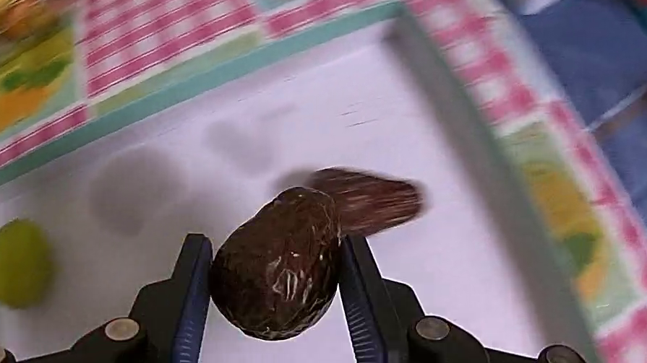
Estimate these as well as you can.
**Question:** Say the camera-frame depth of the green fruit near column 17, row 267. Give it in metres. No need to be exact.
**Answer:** 0.19 metres.

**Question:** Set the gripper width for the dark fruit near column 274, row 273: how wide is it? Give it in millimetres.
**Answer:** 38 millimetres.

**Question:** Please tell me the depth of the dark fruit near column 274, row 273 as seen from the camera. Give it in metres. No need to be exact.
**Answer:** 0.10 metres.

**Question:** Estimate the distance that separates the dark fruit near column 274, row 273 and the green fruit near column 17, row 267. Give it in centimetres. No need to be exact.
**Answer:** 17 centimetres.

